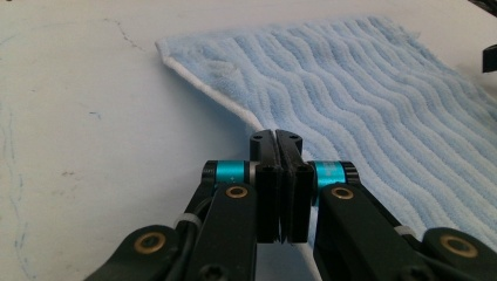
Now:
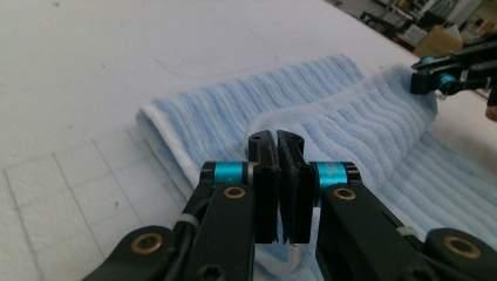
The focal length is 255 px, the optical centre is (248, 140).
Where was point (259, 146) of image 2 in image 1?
on the gripper
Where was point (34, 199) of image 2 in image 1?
out of view
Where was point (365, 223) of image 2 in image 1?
on the gripper
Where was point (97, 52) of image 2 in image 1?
hidden
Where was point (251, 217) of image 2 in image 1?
on the gripper
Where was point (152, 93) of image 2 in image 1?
hidden
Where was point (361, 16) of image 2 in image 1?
out of view
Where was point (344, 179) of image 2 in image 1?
on the gripper
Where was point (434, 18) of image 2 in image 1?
out of view
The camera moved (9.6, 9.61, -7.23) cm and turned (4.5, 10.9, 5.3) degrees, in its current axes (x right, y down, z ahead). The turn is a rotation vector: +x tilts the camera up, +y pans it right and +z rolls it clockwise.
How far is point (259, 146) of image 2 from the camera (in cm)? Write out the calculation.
Same point in image 1: it moves with the camera, so can't triangulate
Depth ≈ 9.3 cm
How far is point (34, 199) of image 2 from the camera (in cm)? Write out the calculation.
Same point in image 1: out of view, so can't triangulate
Depth ≈ 11.6 cm
